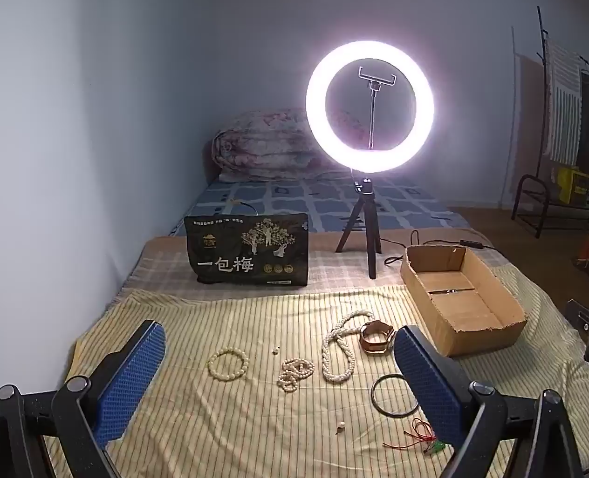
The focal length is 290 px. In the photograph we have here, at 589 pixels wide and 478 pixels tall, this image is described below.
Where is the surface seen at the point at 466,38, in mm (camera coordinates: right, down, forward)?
(1259, -1431, 1397)

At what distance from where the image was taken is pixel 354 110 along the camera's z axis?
163.9cm

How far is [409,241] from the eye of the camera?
735 millimetres

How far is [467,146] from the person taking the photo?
1.781m

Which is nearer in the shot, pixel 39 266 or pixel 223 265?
pixel 39 266

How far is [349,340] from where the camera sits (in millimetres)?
430

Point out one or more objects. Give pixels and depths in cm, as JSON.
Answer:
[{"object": "striped cloth", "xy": [229, 440], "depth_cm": 27.5}]

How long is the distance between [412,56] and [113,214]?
1906 mm

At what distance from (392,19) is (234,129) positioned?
1.312m

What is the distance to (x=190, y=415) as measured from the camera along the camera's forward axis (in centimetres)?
30.0

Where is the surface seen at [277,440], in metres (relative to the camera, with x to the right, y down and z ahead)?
(-0.016, 0.239, 0.279)

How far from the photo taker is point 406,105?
500 mm

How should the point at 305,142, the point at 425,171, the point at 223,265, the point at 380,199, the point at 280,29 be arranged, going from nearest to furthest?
1. the point at 223,265
2. the point at 380,199
3. the point at 305,142
4. the point at 280,29
5. the point at 425,171

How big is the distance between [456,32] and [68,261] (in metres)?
2.370

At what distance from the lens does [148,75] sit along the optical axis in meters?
0.638

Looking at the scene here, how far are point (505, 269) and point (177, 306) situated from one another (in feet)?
2.473

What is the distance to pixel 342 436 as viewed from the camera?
0.927 feet

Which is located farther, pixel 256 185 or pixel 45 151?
pixel 256 185
